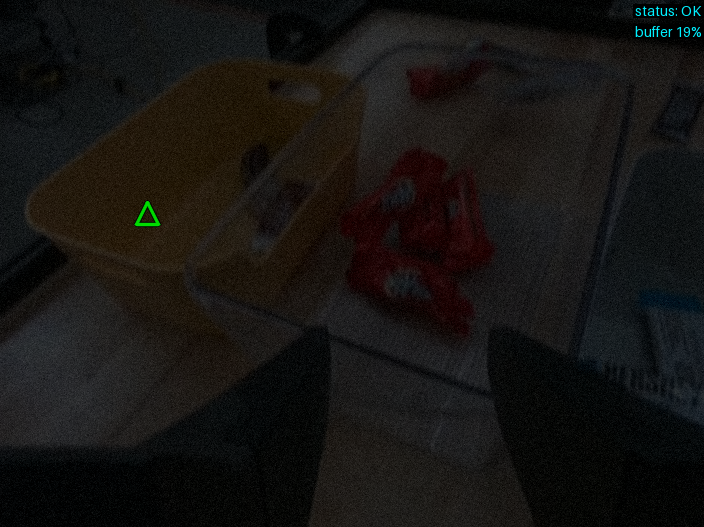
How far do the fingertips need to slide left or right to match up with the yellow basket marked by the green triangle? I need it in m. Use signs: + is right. -0.170
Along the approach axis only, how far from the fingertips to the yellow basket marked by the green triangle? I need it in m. 0.244
